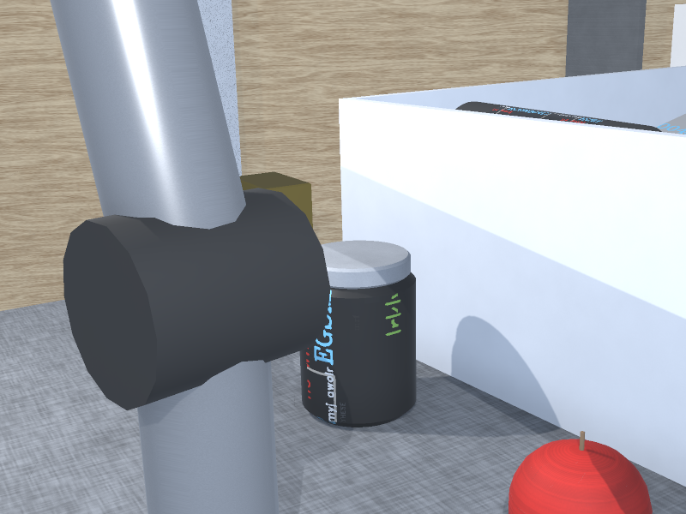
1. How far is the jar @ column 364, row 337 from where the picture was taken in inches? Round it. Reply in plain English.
From the viewpoint of this photo, the jar @ column 364, row 337 is 24 in away.
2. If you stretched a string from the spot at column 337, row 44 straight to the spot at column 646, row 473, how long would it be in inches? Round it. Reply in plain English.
The direct distance between the spot at column 337, row 44 and the spot at column 646, row 473 works out to 119 in.
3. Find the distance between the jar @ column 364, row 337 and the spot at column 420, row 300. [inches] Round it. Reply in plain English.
The estimated distance from the spot at column 420, row 300 to the jar @ column 364, row 337 is 5 in.
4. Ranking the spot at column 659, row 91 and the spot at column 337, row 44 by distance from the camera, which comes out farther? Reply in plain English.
Of the pair the spot at column 659, row 91 and the spot at column 337, row 44, the one farther out is the spot at column 337, row 44.
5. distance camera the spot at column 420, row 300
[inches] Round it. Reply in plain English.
The distance between the lens and the spot at column 420, row 300 is 29 in.
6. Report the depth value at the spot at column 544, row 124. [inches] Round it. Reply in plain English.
The scene depth at the spot at column 544, row 124 is 23 in.
